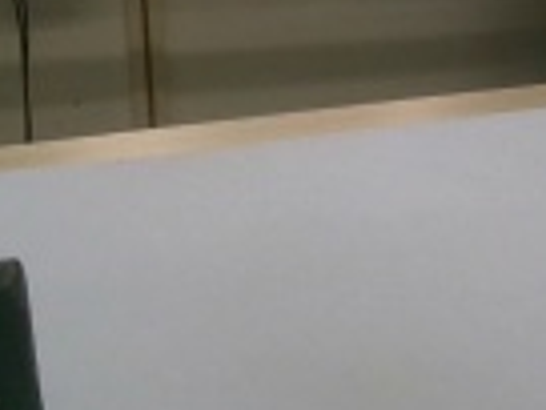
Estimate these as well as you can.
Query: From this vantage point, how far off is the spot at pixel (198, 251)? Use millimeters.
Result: approx. 358 mm
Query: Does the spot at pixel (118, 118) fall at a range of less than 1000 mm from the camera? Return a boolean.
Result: false
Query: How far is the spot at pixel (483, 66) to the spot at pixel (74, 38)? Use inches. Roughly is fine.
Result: approx. 34 in
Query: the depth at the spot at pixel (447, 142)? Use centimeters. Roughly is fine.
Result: approx. 47 cm
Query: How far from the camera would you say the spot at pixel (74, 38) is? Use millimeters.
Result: approx. 1497 mm
